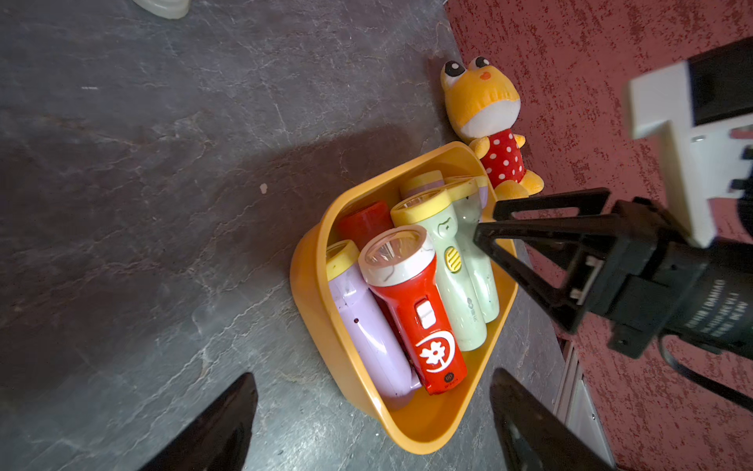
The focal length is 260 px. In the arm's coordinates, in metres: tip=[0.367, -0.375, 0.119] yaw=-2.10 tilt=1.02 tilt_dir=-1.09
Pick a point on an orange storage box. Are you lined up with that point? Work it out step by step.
Orange storage box: at (422, 426)
Where the gripper would land if lowered straight down: (267, 362)
Offset right in the picture ≈ 0.092 m
Offset up in the picture ≈ -0.040 m
Picture right, in the arm's axes = (cos(yaw), sin(yaw)) = (cos(-2.10), sin(-2.10)) = (-0.505, -0.863)
Picture up, in the arm's axes = (-sin(yaw), cos(yaw)) = (0.863, -0.505)
Move = offset right × picture right + offset up × picture up = 0.092 × (-0.505, -0.863) + (-0.040) × (0.863, -0.505) = (-0.081, -0.059) m
Goal = tip + move = (0.367, -0.375) + (-0.081, -0.059) = (0.286, -0.434) m
Distance to move = √((-0.081)² + (-0.059)²) = 0.100 m
Lined up (within 0.02 m)? 0.100 ≥ 0.02, so no
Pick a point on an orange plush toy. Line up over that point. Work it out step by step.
Orange plush toy: at (482, 99)
Where the gripper would land if lowered straight down: (267, 362)
Offset right in the picture ≈ 0.217 m
Offset up in the picture ≈ 0.285 m
Picture right, in the arm's axes = (cos(yaw), sin(yaw)) = (cos(-2.10), sin(-2.10)) = (-0.505, -0.863)
Picture up, in the arm's axes = (-sin(yaw), cos(yaw)) = (0.863, -0.505)
Move = offset right × picture right + offset up × picture up = 0.217 × (-0.505, -0.863) + 0.285 × (0.863, -0.505) = (0.136, -0.331) m
Goal = tip + move = (0.367, -0.375) + (0.136, -0.331) = (0.503, -0.706) m
Distance to move = √(0.136² + (-0.331)²) = 0.358 m
Lined up to begin with (within 0.02 m)? 0.358 ≥ 0.02, so no
